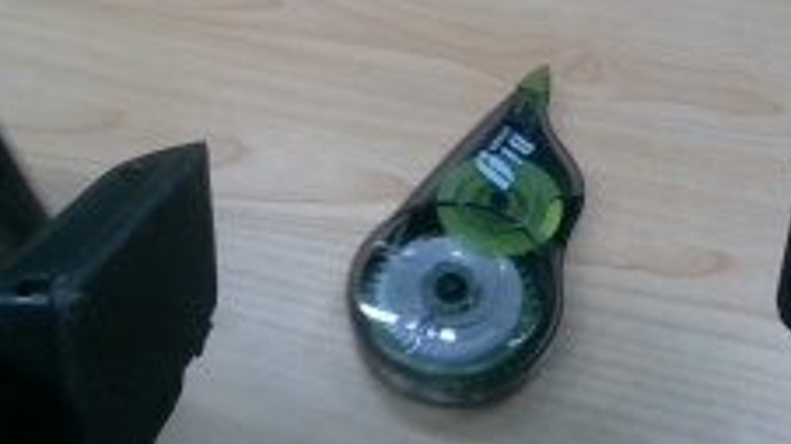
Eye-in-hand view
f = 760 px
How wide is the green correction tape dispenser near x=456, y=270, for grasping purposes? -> Around 5 centimeters across.
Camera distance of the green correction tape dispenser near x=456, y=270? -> 18 centimeters, roughly.
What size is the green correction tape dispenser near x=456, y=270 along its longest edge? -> Looks like 7 centimeters.
